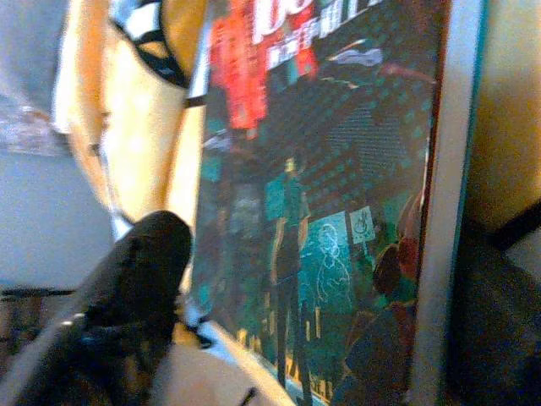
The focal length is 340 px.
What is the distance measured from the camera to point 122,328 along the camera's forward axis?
0.201 feet

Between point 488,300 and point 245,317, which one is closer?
point 488,300

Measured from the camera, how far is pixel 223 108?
0.154 m

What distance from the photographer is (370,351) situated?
0.077 metres

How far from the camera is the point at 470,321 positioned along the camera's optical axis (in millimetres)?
67

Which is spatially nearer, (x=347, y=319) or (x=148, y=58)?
(x=347, y=319)

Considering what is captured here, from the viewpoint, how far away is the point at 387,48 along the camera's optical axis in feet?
0.244

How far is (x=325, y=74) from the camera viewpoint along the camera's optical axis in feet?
0.305

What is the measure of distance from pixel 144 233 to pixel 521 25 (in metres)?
0.099

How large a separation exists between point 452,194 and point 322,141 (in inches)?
1.52

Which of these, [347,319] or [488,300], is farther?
[347,319]

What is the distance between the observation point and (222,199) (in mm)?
150

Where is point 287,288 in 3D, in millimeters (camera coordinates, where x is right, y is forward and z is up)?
(5, 109, -28)

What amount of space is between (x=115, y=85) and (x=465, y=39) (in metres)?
0.223

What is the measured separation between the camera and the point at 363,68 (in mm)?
80

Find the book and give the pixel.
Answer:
(338,212)

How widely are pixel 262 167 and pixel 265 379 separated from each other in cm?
7.7

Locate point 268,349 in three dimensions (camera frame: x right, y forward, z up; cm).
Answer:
(-0.1, 11.9, -5.2)
